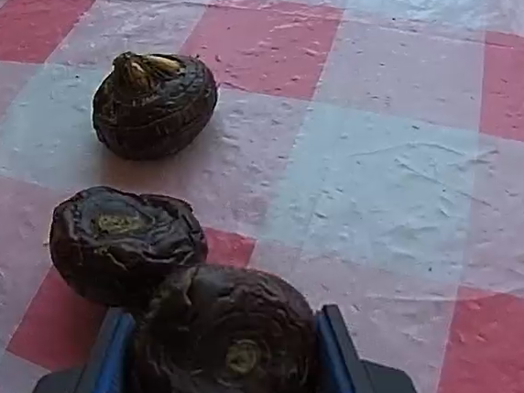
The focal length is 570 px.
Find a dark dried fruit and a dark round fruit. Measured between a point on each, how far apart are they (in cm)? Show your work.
Dark dried fruit: pixel (220, 383), depth ≈ 10.4 cm
Dark round fruit: pixel (114, 242), depth ≈ 13.4 cm
Offset across the image ≈ 3.5 cm
Depth offset = 13.4 - 10.4 = 3.0 cm
Distance = √(offset across the image² + depth offset²) = √(3.5² + 3.0²) = 4.6 cm
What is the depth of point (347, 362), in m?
0.10
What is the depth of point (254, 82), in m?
0.20
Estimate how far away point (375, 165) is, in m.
0.17
